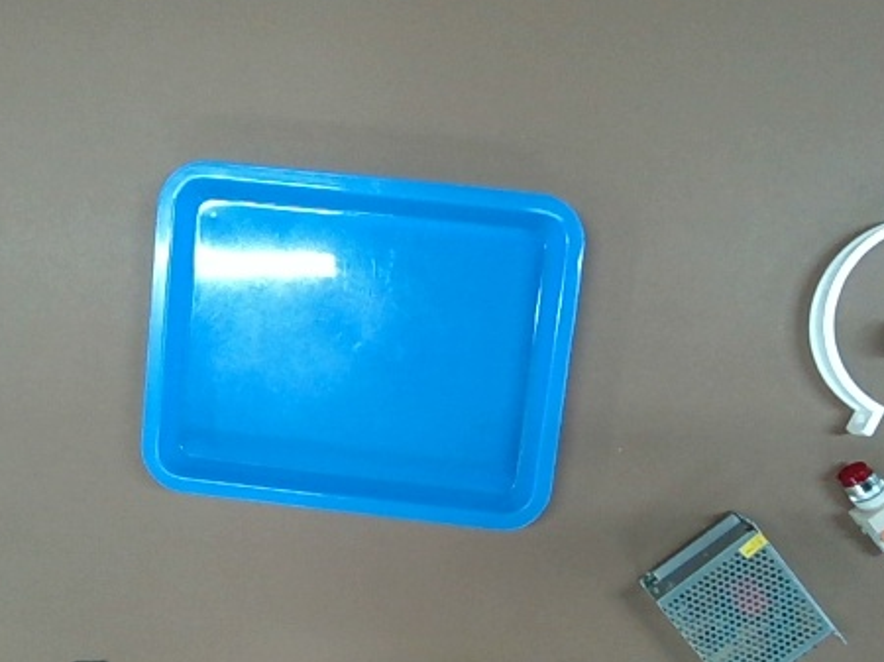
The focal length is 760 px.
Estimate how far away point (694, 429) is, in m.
0.626
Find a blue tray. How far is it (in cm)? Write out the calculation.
Location: (362, 336)
Edge pixels: (151, 319), (567, 367)
Apparent span = sqrt((567 - 151)^2 + (367 - 319)^2) = 419 px
True span ≈ 33.1 cm
Depth = focal length * true span / apparent span = 760 * 33.1 / 419 = 60.0 cm
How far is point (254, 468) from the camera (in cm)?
64.1
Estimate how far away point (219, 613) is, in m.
0.663
